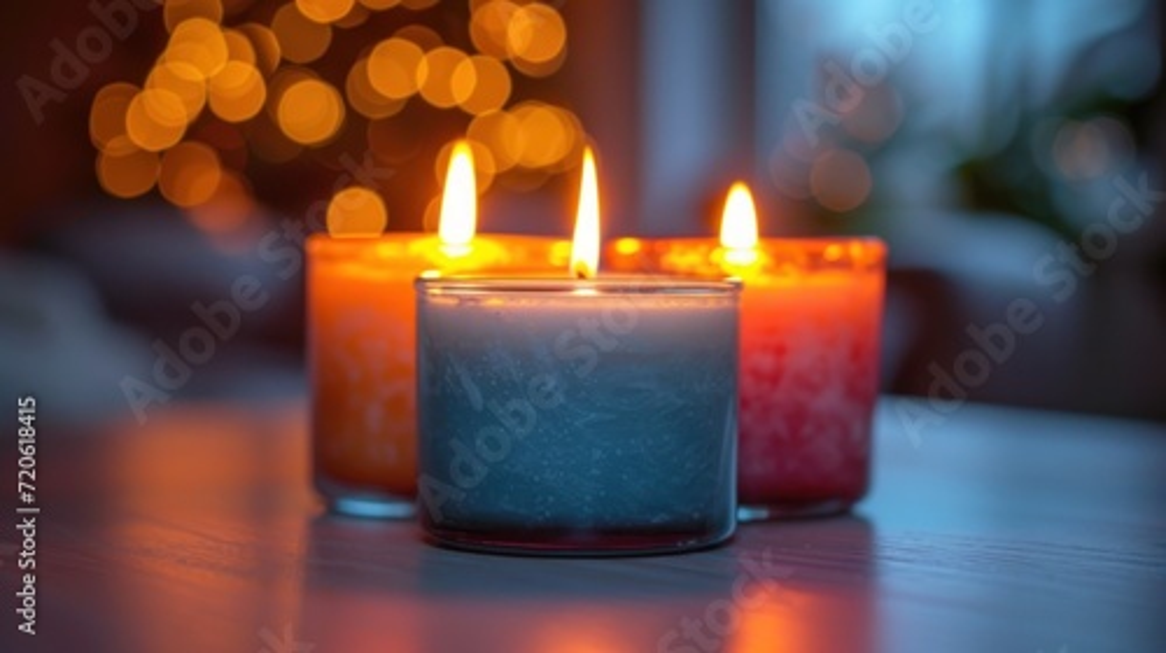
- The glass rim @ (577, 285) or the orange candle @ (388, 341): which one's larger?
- The orange candle wins.
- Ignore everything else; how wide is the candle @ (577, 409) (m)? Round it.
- I'd put it at 0.08 meters.
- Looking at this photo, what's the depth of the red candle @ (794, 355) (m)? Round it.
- It's roughly 0.75 meters from the lens.
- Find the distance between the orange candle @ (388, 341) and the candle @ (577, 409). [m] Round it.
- My estimate is 0.10 meters.
